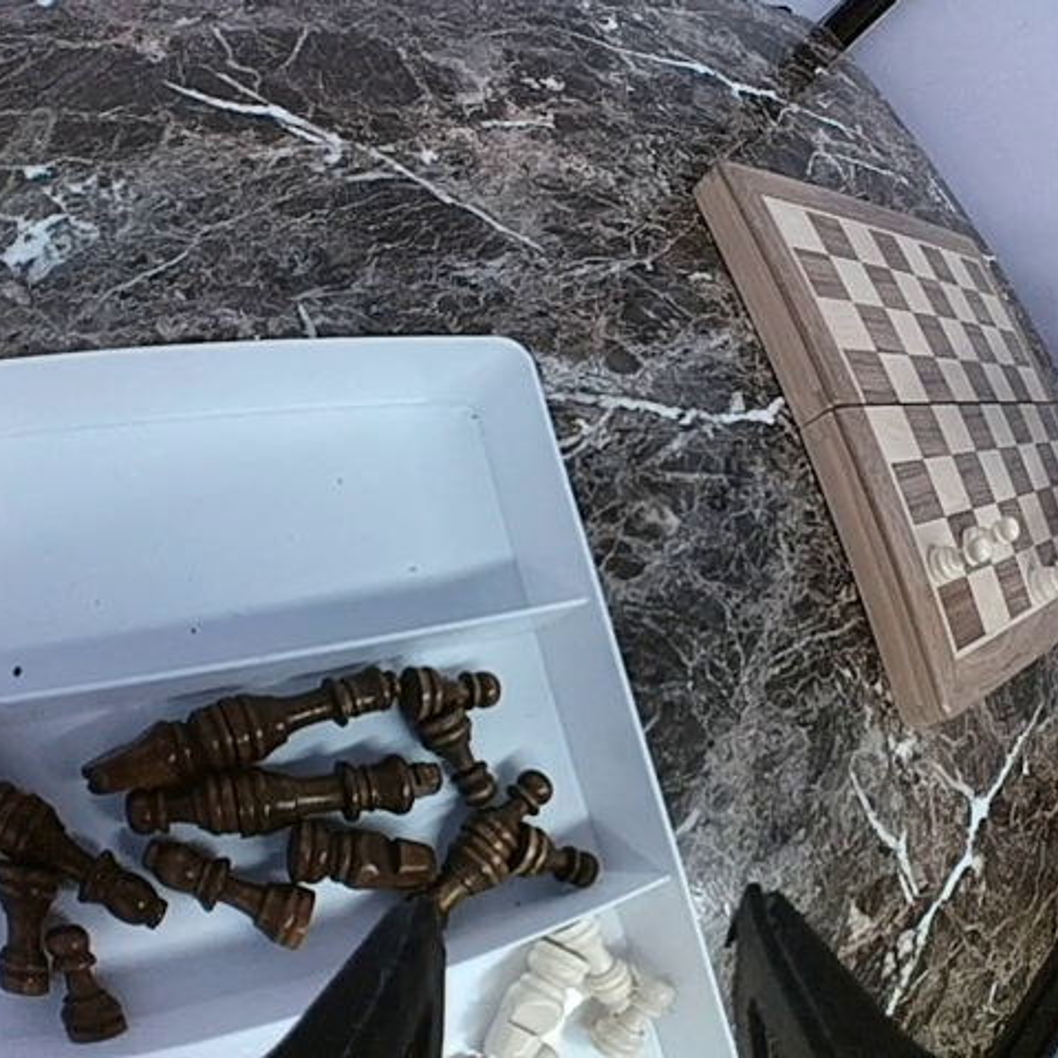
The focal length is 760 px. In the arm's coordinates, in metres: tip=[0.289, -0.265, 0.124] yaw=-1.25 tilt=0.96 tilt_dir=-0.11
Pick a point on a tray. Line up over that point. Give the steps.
Tray: pixel (133, 534)
Going straight down, the gripper lands at: (375, 889)
Offset right in the picture ~ -0.076 m
Offset up in the picture ~ 0.085 m
Picture right, in the arm's axes = (cos(yaw), sin(yaw)) = (cos(-1.25), sin(-1.25)) = (0.315, -0.949)
Picture up, in the arm's axes = (-sin(yaw), cos(yaw)) = (0.949, 0.315)
Move = offset right * picture right + offset up * picture up = -0.076 * (0.315, -0.949) + 0.085 * (0.949, 0.315) = (0.057, 0.099) m
New position = tip + move = (0.289, -0.265) + (0.057, 0.099) = (0.346, -0.166) m
Distance to move = sqrt(0.057**2 + 0.099**2) = 0.114 m
Lined up before the move (within 0.02 m)? 0.114 >= 0.02, so no
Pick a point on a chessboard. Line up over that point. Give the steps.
Chessboard: pixel (931, 419)
Going straight down, the gripper lands at: (375, 889)
Offset right in the picture ~ 0.253 m
Offset up in the picture ~ 0.207 m
Picture right, in the arm's axes = (cos(yaw), sin(yaw)) = (cos(-1.25), sin(-1.25)) = (0.315, -0.949)
Picture up, in the arm's axes = (-sin(yaw), cos(yaw)) = (0.949, 0.315)
Move = offset right * picture right + offset up * picture up = 0.253 * (0.315, -0.949) + 0.207 * (0.949, 0.315) = (0.276, -0.175) m
New position = tip + move = (0.289, -0.265) + (0.276, -0.175) = (0.565, -0.440) m
Distance to move = sqrt(0.276**2 + (-0.175)**2) = 0.327 m
Lined up before the move (within 0.02 m)? 0.327 >= 0.02, so no
